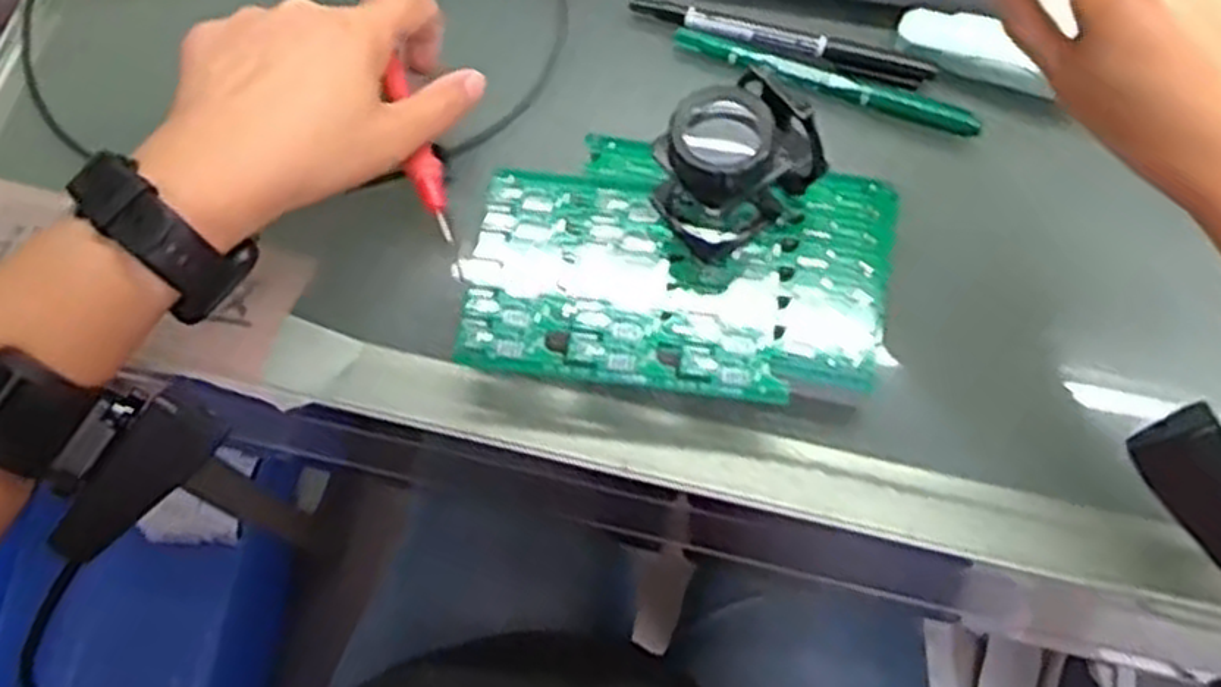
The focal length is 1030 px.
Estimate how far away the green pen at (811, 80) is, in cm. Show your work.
Edge pixels: (673, 35), (981, 128)
Physical size across the view ≈ 14.2 cm
Size in the image = √((981 − 673)² + (128 − 35)²) = 322 px
Depth = focal length × physical size / size in the image = 1030 × 14.2 / 322 = 45.4 cm
